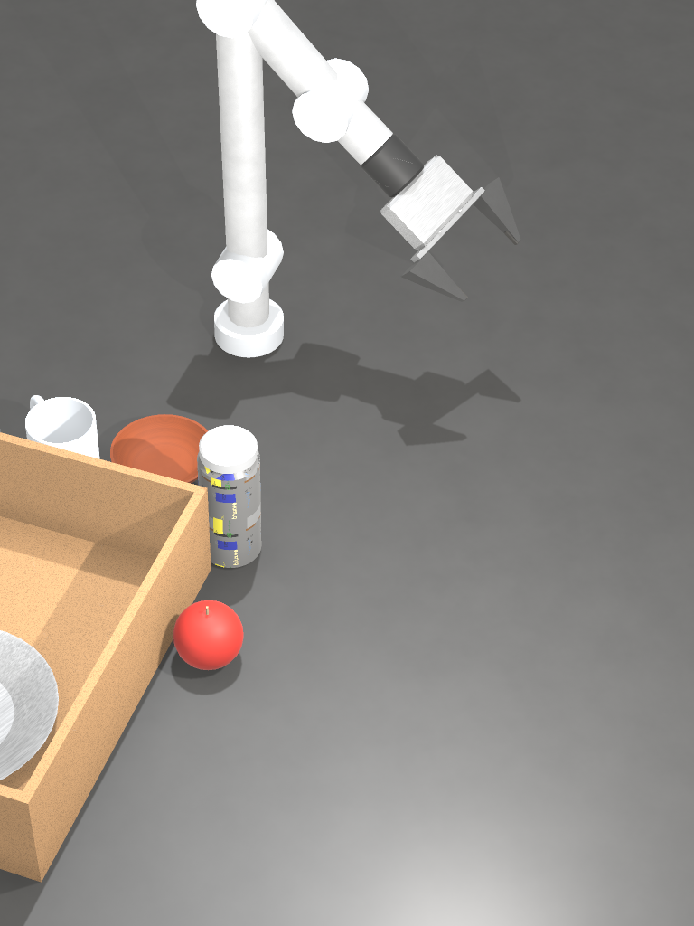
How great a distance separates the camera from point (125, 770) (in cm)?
175.0

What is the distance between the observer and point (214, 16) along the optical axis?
1864mm

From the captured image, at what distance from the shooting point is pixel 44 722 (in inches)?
69.43

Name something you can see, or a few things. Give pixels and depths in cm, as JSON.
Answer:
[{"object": "bowl", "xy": [160, 446], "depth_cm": 205.5}]

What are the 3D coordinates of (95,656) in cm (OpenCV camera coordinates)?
(-24.9, 19.2, 184.3)

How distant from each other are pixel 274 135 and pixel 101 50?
1.045 feet

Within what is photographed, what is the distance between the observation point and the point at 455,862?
1.687 m

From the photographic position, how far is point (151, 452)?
204.8cm

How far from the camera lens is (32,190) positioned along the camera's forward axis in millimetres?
2390

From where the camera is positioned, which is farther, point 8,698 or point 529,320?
point 529,320

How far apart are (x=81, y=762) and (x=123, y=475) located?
1.028 feet

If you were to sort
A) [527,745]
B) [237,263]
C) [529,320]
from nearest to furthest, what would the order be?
[527,745] → [237,263] → [529,320]

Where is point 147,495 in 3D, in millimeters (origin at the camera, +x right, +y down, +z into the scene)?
(-200, 32, 1871)

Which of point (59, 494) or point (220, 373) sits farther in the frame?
point (220, 373)

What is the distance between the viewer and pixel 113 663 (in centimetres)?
170.3

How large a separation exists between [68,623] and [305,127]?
0.571m

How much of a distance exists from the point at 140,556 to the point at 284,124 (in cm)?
80.2

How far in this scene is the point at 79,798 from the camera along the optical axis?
170.8cm
